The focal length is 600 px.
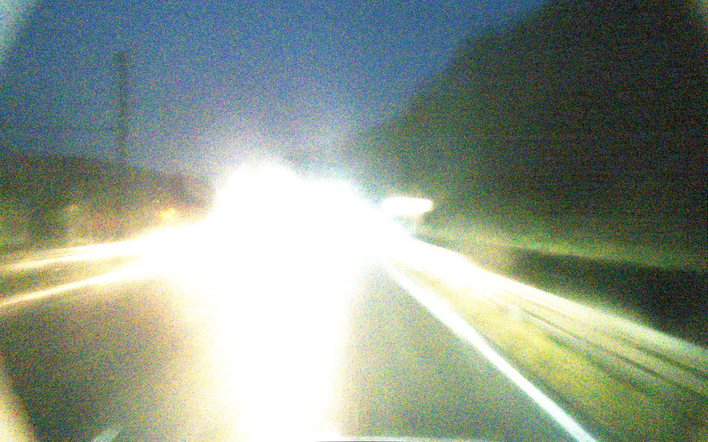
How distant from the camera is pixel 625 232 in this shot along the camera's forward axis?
40.0 ft

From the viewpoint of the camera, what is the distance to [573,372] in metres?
5.80

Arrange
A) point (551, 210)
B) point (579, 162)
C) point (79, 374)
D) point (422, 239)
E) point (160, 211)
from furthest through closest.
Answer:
1. point (160, 211)
2. point (422, 239)
3. point (551, 210)
4. point (579, 162)
5. point (79, 374)

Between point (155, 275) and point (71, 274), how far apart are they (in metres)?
2.03

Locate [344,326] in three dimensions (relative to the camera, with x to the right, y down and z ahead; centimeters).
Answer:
(-22, 150, 860)

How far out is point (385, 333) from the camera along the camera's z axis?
311 inches

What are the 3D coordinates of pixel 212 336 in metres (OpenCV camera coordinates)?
(-1.83, 1.41, 7.38)

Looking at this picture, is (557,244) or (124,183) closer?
(557,244)

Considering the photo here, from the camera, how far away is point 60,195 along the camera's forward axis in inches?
3102

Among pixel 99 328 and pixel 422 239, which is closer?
pixel 99 328

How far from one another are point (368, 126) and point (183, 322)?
25.7 metres

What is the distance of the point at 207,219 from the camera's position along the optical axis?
31.7 m

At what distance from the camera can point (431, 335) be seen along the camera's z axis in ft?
26.0

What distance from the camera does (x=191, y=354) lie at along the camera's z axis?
21.5 ft

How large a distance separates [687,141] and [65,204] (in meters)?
81.8

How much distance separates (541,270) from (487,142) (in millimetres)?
17012

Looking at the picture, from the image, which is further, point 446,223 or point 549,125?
point 446,223

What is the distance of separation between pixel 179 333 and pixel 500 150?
22772 millimetres

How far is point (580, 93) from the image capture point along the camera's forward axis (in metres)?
20.6

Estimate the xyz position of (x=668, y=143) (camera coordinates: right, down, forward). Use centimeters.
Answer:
(677, -155, 1304)

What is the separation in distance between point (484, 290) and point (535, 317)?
106 inches

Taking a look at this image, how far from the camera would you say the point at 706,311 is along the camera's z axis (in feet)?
25.1

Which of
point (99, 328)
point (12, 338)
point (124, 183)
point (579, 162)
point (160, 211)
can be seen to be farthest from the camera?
point (160, 211)
